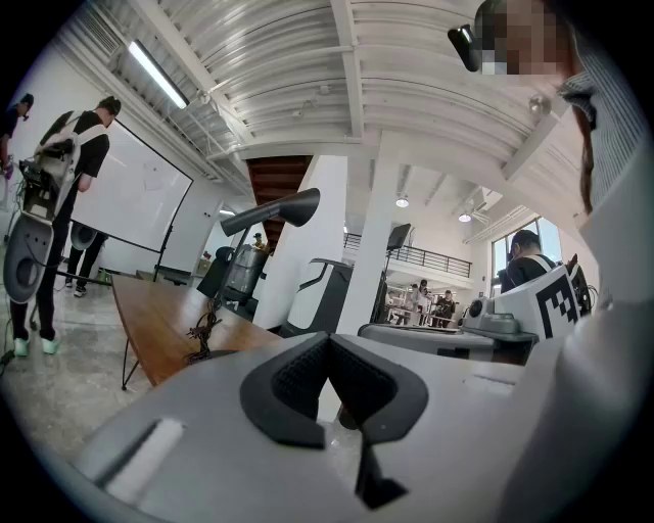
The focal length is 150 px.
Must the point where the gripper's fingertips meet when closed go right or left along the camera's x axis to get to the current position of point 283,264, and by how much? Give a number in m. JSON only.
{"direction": "left", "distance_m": 0.473}

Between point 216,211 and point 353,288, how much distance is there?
406.1cm

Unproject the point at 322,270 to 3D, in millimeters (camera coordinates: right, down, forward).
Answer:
(-55, 123, 1703)

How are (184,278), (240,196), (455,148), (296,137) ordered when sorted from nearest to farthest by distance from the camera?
(455,148)
(296,137)
(184,278)
(240,196)

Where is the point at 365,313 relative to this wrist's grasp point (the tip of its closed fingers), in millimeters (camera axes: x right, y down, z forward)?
(270, 343, 967)

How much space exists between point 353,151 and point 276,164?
4.463 ft

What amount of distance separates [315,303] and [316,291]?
0.436 feet

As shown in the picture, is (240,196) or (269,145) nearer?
(269,145)

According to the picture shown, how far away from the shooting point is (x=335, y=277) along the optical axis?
1.64 metres

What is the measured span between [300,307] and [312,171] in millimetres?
1669

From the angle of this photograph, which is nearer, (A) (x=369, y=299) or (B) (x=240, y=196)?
(A) (x=369, y=299)

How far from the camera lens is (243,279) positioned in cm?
257.0

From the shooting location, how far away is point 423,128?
1.24 metres

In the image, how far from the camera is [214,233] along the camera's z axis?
3.67 m

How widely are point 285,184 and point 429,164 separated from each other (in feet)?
7.47

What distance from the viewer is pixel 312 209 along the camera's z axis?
1.583 feet

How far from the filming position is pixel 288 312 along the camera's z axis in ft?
6.58

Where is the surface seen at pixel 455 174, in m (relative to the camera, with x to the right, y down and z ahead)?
(1.536, -1.024, 1.397)

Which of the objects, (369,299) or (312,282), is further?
(312,282)

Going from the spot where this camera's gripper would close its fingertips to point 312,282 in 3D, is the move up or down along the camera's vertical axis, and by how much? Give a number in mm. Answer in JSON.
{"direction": "down", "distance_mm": 207}

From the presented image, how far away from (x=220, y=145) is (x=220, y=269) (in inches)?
101.34

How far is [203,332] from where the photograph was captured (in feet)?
1.01

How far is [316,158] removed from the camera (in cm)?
183.7

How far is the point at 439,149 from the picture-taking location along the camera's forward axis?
1.32m

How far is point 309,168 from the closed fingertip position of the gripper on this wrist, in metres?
2.13

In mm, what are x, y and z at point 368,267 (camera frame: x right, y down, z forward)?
(314, 61, 1156)

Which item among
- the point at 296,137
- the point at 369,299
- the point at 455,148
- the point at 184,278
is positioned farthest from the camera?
the point at 184,278
